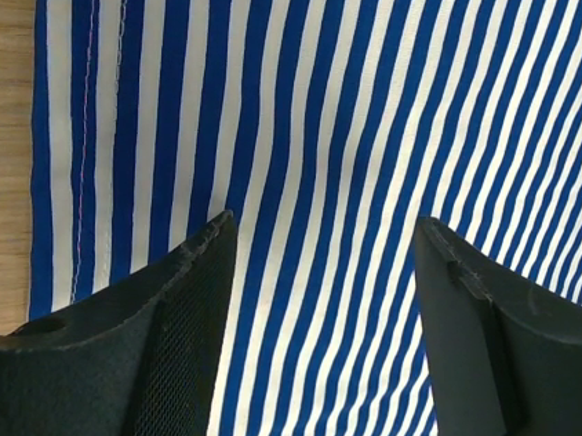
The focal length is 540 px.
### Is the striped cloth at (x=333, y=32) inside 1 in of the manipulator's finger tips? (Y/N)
N.

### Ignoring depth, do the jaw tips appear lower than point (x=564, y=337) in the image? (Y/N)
N.

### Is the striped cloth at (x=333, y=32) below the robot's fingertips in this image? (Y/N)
N.

